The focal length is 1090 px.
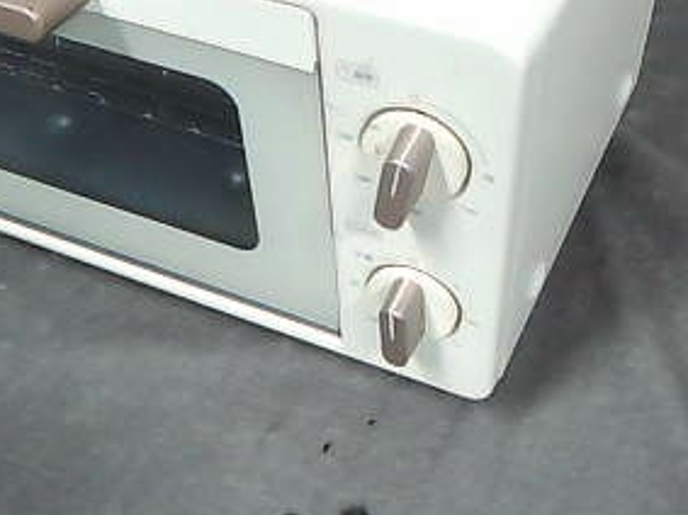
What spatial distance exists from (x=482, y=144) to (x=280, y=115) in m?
0.072

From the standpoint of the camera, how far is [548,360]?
0.476 meters

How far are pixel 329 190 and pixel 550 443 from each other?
15.2 centimetres

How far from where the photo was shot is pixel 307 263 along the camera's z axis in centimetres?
41.9

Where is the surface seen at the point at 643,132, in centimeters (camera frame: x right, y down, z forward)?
(15.1, -6.3, 56.0)

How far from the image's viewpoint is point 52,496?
443 mm

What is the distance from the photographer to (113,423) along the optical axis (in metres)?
0.465

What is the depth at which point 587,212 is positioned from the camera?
1.733 ft

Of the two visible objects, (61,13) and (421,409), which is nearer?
(61,13)

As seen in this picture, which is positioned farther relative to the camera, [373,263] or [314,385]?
[314,385]

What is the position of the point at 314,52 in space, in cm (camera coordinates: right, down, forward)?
(-0.9, -6.2, 32.9)

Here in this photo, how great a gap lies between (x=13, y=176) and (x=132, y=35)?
0.502 feet

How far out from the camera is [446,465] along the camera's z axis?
1.460ft

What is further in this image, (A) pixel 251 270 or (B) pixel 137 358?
(B) pixel 137 358

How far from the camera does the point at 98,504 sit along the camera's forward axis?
440 millimetres

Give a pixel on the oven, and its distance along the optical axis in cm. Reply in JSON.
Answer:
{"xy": [178, 25], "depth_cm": 35.1}

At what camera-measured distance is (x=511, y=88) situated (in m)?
0.304

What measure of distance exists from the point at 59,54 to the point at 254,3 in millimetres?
128
